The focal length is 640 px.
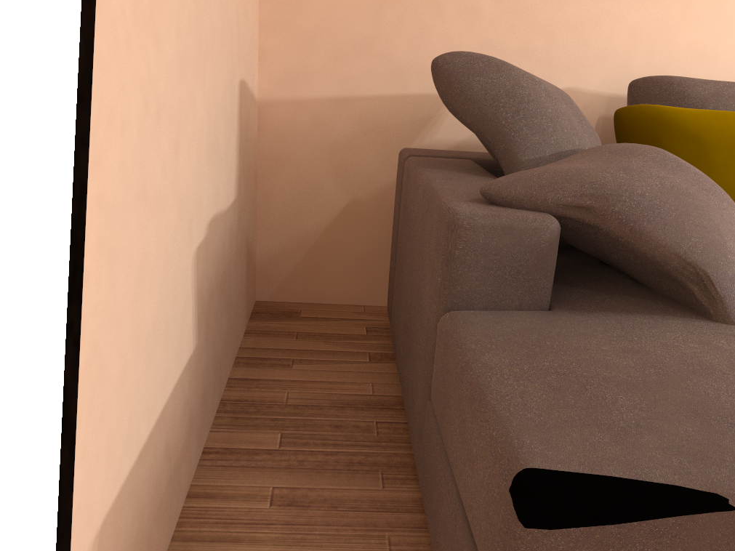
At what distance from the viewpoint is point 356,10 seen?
260 centimetres

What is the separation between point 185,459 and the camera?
1.57m

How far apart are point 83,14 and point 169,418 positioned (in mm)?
837

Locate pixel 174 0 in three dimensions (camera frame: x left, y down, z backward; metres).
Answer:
(0.38, -0.54, -1.27)

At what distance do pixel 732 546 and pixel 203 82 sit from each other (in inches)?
55.9

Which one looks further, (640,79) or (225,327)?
(640,79)

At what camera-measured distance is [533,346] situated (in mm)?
1233

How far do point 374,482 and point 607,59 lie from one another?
2017 mm

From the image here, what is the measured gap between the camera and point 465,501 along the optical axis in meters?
1.10

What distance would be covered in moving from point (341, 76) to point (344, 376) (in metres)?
1.25

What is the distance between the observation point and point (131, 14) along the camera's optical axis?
102 centimetres

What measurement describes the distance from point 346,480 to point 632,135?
149cm

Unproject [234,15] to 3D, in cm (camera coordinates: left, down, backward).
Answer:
(41, -81, -200)

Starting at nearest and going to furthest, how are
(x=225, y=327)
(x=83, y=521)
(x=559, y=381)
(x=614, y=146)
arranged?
(x=83, y=521), (x=559, y=381), (x=614, y=146), (x=225, y=327)

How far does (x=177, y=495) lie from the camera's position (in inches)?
59.1

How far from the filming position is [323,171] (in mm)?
2796

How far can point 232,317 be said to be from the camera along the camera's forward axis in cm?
225

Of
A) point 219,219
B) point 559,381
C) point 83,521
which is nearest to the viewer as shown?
point 83,521

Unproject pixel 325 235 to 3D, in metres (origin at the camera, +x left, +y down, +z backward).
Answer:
(0.19, -0.18, -2.88)

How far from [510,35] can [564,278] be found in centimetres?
140

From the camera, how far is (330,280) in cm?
295

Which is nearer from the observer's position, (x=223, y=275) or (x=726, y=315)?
(x=726, y=315)
